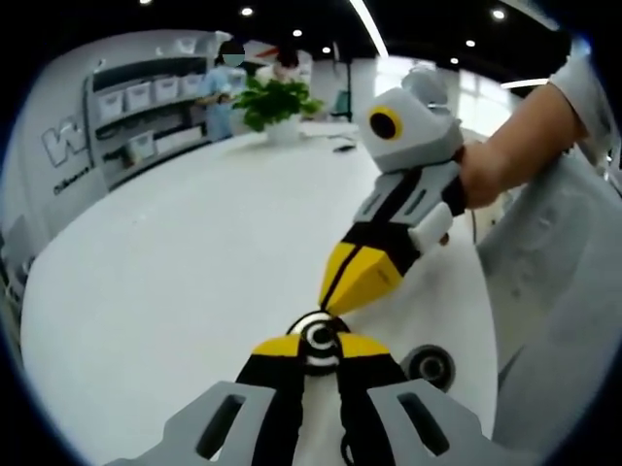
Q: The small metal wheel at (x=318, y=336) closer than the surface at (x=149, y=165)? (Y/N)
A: Y
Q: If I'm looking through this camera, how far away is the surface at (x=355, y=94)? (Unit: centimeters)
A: around 374.5 centimeters
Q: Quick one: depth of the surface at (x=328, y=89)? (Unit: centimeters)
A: around 361.0 centimeters
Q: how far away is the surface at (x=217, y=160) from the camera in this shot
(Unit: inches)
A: around 25.2 inches
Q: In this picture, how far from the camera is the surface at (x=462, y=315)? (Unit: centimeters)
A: around 14.8 centimeters
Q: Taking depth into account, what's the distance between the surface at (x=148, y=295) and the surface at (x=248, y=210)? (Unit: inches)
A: around 7.8 inches
